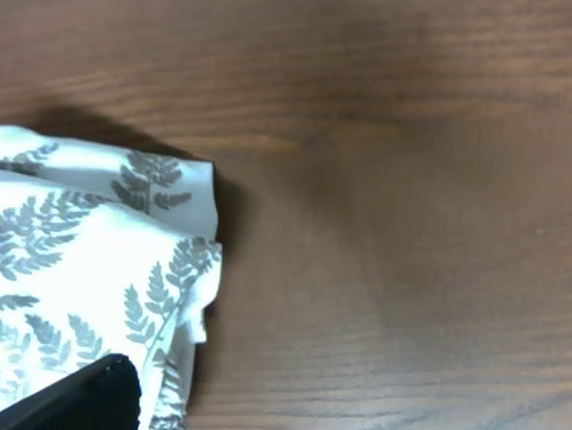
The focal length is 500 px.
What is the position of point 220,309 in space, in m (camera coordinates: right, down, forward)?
(-0.041, 0.062, 0.338)

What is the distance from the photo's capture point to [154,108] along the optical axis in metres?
0.373

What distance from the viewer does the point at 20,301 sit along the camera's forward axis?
238mm

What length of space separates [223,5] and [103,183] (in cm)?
16.5

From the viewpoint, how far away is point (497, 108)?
1.048ft

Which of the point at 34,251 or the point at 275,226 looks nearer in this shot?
the point at 34,251

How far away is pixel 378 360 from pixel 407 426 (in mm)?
43

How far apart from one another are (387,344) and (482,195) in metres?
0.115

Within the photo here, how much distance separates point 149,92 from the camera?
37.6 centimetres

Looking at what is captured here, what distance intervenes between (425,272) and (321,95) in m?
0.141

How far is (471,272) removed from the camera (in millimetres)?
307

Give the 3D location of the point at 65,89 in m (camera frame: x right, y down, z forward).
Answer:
(-0.158, -0.091, 0.390)

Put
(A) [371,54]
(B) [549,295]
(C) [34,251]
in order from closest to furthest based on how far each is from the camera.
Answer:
(C) [34,251], (B) [549,295], (A) [371,54]

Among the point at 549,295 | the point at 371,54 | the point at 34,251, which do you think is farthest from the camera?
the point at 371,54

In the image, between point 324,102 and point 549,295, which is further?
point 324,102

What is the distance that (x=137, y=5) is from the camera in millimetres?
390

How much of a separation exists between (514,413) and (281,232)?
18.6cm

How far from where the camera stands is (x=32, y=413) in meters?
0.076

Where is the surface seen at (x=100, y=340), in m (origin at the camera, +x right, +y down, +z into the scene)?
(-0.080, 0.055, 0.234)

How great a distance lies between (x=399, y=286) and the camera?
0.315 meters

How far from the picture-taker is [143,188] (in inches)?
12.16

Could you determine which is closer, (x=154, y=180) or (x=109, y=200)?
(x=109, y=200)

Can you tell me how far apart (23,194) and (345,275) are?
18.3cm
